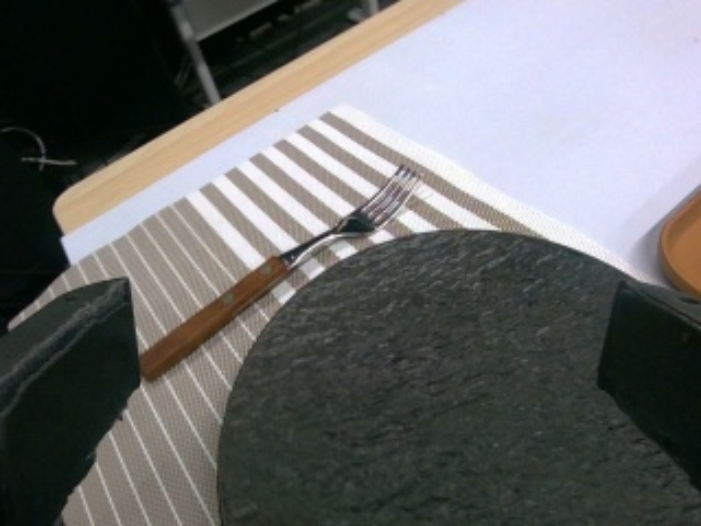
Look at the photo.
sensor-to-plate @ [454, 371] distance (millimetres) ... 217
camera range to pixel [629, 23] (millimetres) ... 409
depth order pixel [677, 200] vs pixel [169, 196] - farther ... pixel [169, 196]
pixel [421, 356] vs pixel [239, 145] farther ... pixel [239, 145]
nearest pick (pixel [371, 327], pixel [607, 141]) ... pixel [371, 327]
